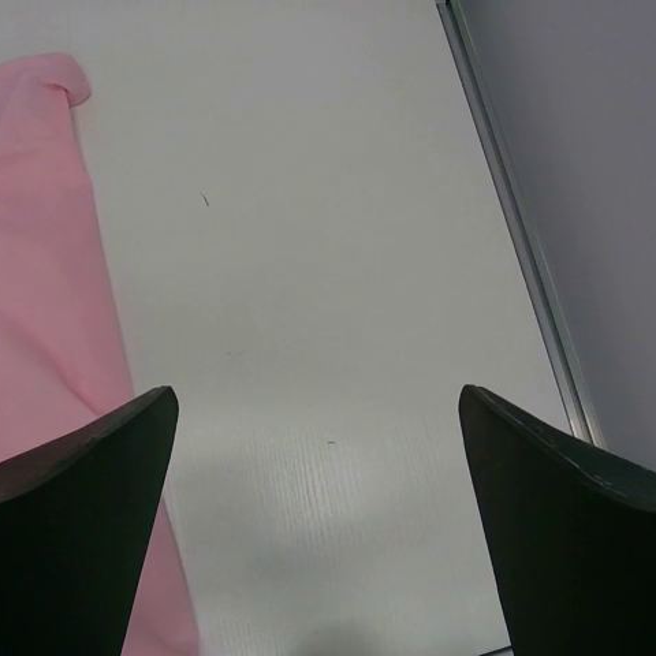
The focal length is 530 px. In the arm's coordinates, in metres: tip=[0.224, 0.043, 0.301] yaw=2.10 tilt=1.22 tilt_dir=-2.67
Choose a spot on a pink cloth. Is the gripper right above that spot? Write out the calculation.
Pink cloth: at (0, 320)
Going straight down, the gripper lands at: (254, 476)
Error right in the image ≈ -0.202 m
Error up in the image ≈ 0.111 m
Image right, in the arm's axes = (cos(yaw), sin(yaw)) = (cos(2.10), sin(2.10)) = (-0.505, 0.863)
Image up, in the arm's axes = (-sin(yaw), cos(yaw)) = (-0.863, -0.505)
Move = error right * image right + error up * image up = -0.202 * (-0.505, 0.863) + 0.111 * (-0.863, -0.505) = (0.006, -0.230) m
New position = tip + move = (0.224, 0.043) + (0.006, -0.230) = (0.230, -0.187) m
Length of the move = sqrt(0.006^2 + (-0.230)^2) = 0.230 m
Lined up (within 0.02 m)? 0.230 >= 0.02, so no
